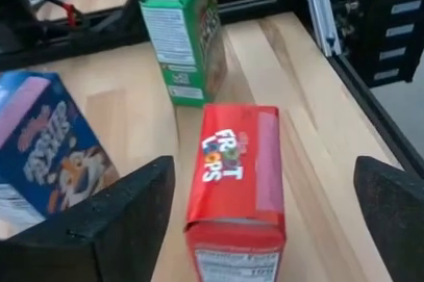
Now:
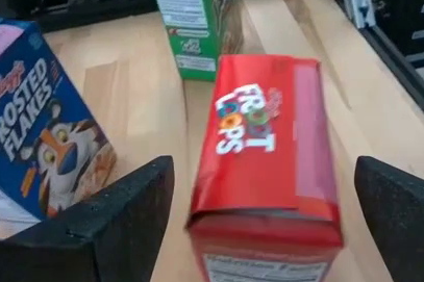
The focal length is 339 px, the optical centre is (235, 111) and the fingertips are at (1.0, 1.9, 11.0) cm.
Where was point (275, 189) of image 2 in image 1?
[242, 205]
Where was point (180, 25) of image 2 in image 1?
[172, 62]
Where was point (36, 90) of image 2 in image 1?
[58, 126]
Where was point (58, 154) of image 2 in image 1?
[74, 177]
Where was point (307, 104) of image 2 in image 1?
[267, 143]
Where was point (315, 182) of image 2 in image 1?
[269, 200]
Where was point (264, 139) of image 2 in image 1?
[235, 170]
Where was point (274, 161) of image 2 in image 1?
[242, 186]
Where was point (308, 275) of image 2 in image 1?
[268, 262]
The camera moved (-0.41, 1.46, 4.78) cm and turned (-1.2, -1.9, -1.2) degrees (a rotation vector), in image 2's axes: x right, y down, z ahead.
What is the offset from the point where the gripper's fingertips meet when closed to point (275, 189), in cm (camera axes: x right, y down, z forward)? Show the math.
Match in image 1: (242, 205)
Lens distortion: small
Without the rotation = (242, 205) rotated by (1.2, 1.9, 1.2) degrees = (251, 198)
Parallax in x = 251 - 275 = -24 px
Pixels from centre = 251 - 235 = 16 px
Depth = (focal length · move right - pixels from centre · move ahead) / parallax = (339 · (-0.41) - 16 · 4.78) / (-24) = (-138.99 - 76.48) / (-24) = -215.47 / (-24) = 9.0 cm
Right of the camera = (x - centre x) · depth / focal length = (275 - 235) · 9.0 / 339 = 1.1 cm
Down from the camera = (y - centre y) · depth / focal length = (189 - 111) · 9.0 / 339 = 2.1 cm
From the fingertips = (right, down, depth) - fingertips = (1.1, 2.1, 9.0) - (1.0, 1.9, 11.0) = (0.1, 0.2, -2.0) cm
Would the fingertips close on that exact spot? yes
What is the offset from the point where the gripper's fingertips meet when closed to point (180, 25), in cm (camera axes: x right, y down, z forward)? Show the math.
Match in image 1: (172, 62)
Lens distortion: small
Without the rotation = (172, 62) rotated by (1.2, 1.9, 1.2) degrees = (184, 54)
Parallax in y = 54 - 25 = 29 px
Pixels from centre = 54 - 111 = -57 px
Depth = (focal length · move down - pixels from centre · move ahead) / parallax = (339 · 1.46 - (-57) · 4.78) / 29 = (494.94 - (-272.46)) / 29 = 767.4 / 29 = 26.5 cm
Right of the camera = (x - centre x) · depth / focal length = (180 - 235) · 26.5 / 339 = -4.3 cm
Down from the camera = (y - centre y) · depth / focal length = (25 - 111) · 26.5 / 339 = -6.7 cm
From the fingertips = (right, down, depth) - fingertips = (-4.3, -6.7, 26.5) - (1.0, 1.9, 11.0) = (-5.3, -8.6, 15.5) cm
Would the fingertips close on that exact spot? no
